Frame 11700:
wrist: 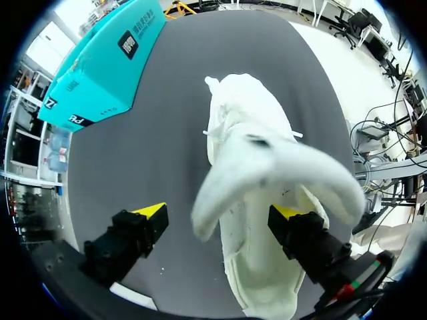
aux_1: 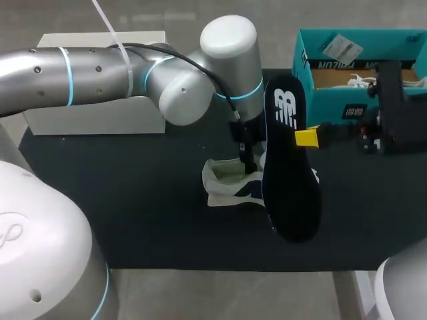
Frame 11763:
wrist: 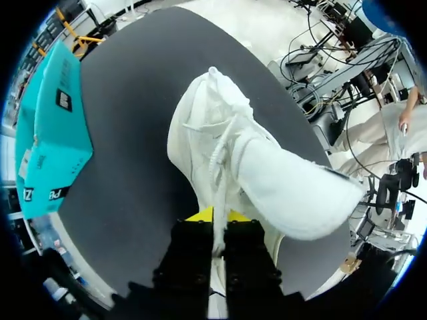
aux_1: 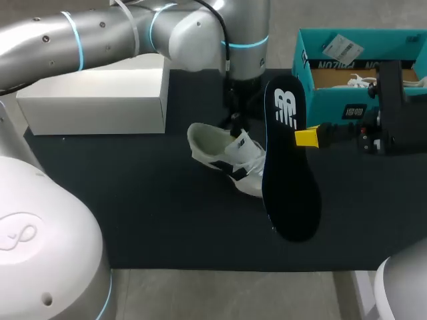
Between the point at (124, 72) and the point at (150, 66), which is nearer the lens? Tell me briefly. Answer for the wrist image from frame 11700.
The point at (124, 72).

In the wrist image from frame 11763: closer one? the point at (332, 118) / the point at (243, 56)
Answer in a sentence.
The point at (243, 56) is in front.

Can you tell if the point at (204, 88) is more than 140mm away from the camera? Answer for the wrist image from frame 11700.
yes

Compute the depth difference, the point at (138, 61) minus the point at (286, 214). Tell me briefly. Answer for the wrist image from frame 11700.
About 140mm.

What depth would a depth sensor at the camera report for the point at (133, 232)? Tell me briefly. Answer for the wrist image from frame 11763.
207mm from the camera.

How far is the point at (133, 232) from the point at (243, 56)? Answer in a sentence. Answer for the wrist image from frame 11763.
That's roughly 437mm.

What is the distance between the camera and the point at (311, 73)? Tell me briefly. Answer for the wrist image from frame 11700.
199mm from the camera.

